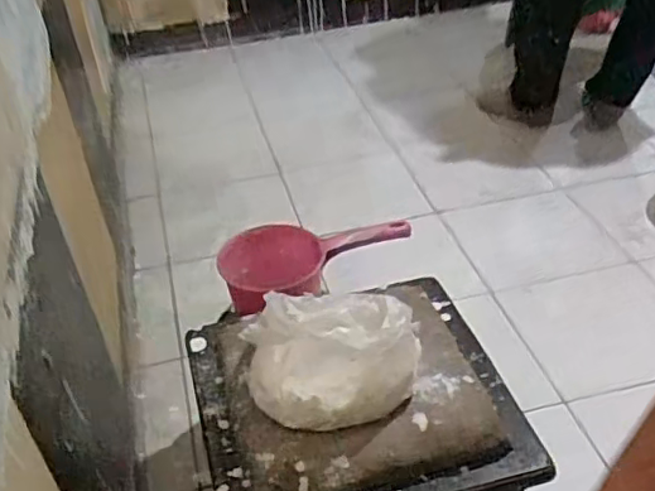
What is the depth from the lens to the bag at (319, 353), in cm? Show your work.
Edges: (241, 337), (419, 337)
Actual span across the view ≈ 16.1 cm
Span in pixels = 419 - 241 = 178 px
Focal length ≈ 710 px
Depth = focal length * actual span / span in pixels = 710 * 16.1 / 178 = 64.2 cm
